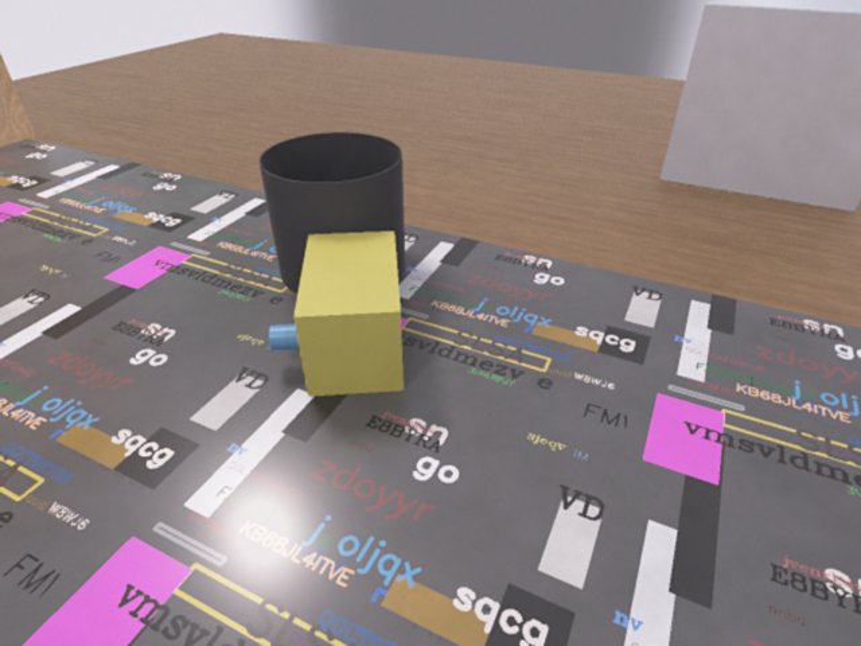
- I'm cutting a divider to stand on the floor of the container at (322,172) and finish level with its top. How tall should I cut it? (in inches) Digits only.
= 3.8
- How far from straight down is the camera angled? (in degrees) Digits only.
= 53
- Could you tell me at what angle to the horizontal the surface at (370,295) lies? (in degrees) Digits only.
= 0
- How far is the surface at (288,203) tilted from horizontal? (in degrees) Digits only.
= 90
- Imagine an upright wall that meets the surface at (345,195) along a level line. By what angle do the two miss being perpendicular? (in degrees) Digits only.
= 90
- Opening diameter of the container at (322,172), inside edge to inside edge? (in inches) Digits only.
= 4.3
